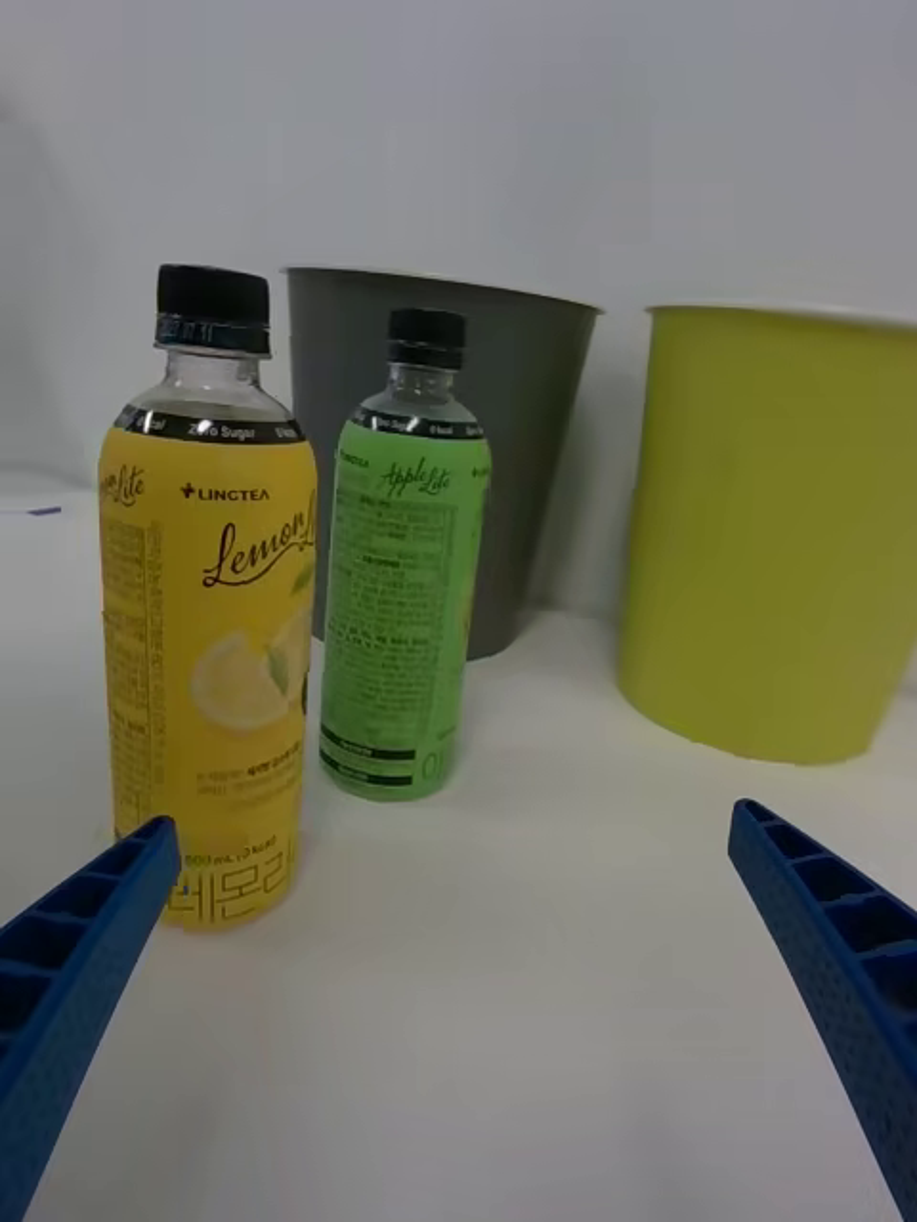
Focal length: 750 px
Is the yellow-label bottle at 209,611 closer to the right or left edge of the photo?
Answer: left
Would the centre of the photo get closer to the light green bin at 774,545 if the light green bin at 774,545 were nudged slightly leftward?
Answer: yes
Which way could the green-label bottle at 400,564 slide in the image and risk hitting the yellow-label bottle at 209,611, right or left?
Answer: left
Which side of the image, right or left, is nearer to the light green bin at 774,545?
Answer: right
